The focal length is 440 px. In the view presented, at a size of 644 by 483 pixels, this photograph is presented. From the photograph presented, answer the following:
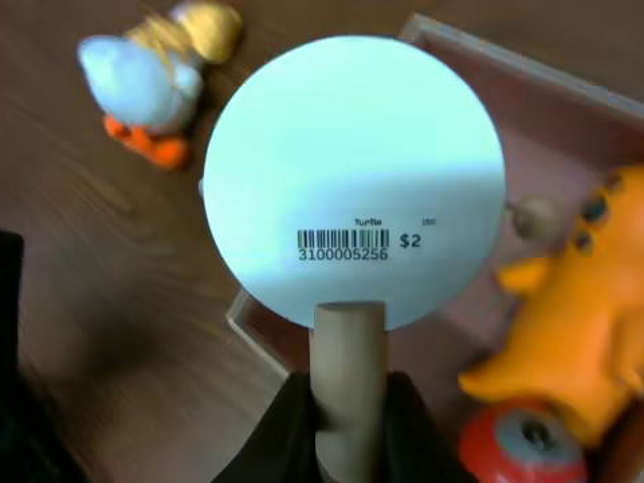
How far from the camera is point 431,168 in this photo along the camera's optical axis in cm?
8.6

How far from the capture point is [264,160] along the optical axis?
88 millimetres

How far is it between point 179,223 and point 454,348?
0.25m

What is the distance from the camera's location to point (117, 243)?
0.41m

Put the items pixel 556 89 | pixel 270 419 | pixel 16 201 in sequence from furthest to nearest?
pixel 16 201 → pixel 556 89 → pixel 270 419

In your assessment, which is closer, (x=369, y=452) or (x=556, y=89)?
(x=369, y=452)

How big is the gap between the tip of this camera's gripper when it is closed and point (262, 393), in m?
0.25

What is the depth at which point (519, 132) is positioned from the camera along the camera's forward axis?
10.76 inches

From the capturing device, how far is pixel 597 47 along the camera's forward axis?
26.8 cm

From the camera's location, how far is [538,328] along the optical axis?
0.21 meters

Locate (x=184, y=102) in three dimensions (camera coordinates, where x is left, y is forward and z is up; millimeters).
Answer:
(111, 359, 113)

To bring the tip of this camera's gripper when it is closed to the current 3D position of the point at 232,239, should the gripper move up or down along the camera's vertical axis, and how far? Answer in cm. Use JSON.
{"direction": "up", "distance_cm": 3.5}

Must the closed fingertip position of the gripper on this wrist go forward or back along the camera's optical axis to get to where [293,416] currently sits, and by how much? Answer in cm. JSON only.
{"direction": "back", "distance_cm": 2.3}

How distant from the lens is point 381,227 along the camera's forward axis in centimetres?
8.7

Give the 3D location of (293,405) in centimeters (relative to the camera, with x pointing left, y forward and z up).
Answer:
(0.5, 7.6, -2.9)

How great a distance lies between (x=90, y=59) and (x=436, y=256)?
345mm

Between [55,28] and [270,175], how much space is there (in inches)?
21.61

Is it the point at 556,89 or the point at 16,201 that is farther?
the point at 16,201

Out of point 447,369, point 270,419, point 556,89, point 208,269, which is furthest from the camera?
point 208,269

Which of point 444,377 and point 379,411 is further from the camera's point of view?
point 444,377

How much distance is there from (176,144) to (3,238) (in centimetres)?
19.2

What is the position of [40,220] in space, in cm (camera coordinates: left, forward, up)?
(28.8, 46.1, 2.1)

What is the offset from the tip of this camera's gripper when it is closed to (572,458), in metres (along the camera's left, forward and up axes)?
(-0.104, 0.089, -0.061)

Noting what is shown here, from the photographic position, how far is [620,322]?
18.6 cm

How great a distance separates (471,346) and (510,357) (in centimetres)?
5.4

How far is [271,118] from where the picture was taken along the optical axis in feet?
0.28

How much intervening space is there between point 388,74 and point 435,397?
0.24m
